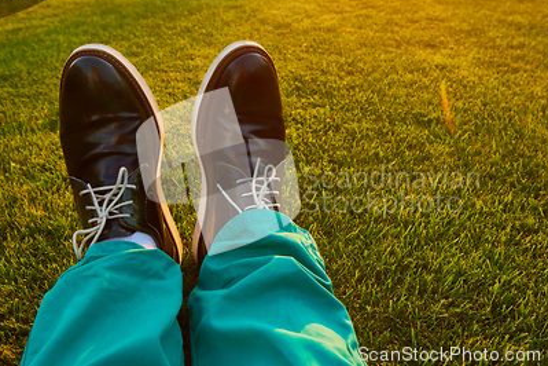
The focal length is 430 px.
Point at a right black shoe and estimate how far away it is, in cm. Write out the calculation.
Location: (236, 141)
Endpoints: (201, 262), (247, 41)
Apparent size = sqrt((247 - 201)**2 + (262 - 41)**2) = 226 px
True size ~ 26.6 cm
Depth = focal length * true size / apparent size = 430 * 26.6 / 226 = 50.6 cm
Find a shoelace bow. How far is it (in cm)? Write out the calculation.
Location: (102, 211)
Endpoints: (76, 255), (127, 169)
Apparent size = sqrt((127 - 76)**2 + (255 - 169)**2) = 100 px
True size ~ 9.9 cm
Depth = focal length * true size / apparent size = 430 * 9.9 / 100 = 42.6 cm
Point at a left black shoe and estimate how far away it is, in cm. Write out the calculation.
Location: (113, 152)
Endpoints: (91, 44), (129, 234)
Apparent size = sqrt((129 - 91)**2 + (234 - 44)**2) = 194 px
True size ~ 21.6 cm
Depth = focal length * true size / apparent size = 430 * 21.6 / 194 = 47.9 cm
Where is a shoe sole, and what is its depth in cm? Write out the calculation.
Location: (194, 121)
Endpoints: (194, 259), (232, 44)
Apparent size = sqrt((232 - 194)**2 + (259 - 44)**2) = 218 px
True size ~ 26.2 cm
Depth = focal length * true size / apparent size = 430 * 26.2 / 218 = 51.7 cm
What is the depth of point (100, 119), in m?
0.488
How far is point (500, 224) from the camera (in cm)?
47.3
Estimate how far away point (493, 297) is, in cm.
41.0
